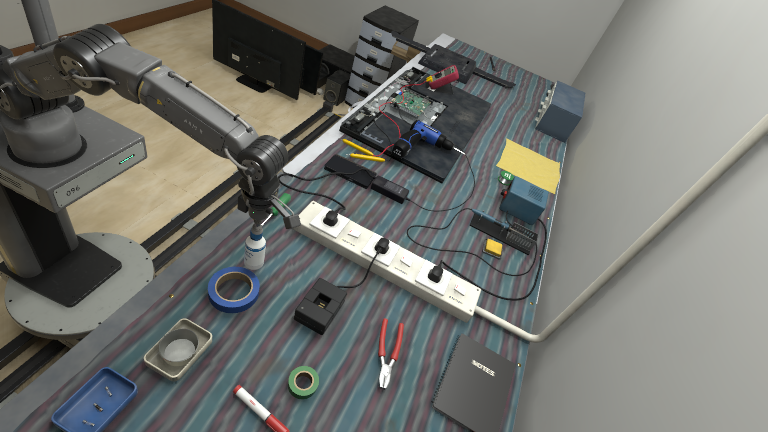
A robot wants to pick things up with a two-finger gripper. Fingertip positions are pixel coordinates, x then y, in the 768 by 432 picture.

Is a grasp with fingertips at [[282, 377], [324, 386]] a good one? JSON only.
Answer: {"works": true}

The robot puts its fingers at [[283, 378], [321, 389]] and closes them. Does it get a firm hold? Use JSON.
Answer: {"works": true}

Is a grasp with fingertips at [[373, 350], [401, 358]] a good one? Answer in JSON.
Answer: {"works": true}

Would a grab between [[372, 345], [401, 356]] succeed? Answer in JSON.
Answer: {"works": true}

